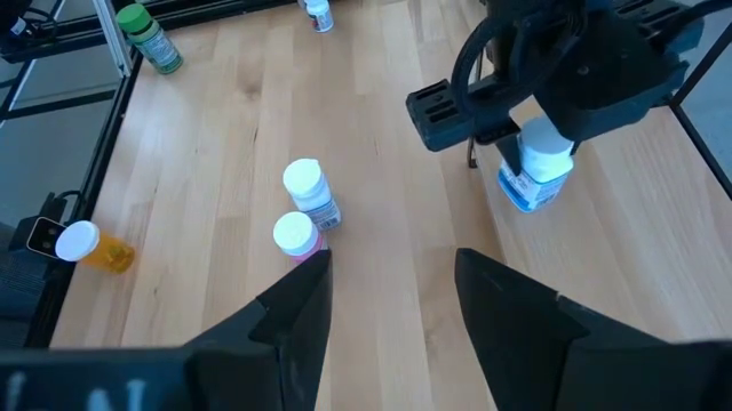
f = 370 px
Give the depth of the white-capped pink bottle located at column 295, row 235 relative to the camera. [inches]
13.3 inches

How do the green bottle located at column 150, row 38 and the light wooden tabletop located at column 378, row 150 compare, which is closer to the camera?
the light wooden tabletop

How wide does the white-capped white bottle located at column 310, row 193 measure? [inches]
1.4 inches

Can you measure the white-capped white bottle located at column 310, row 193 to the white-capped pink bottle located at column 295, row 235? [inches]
1.8 inches

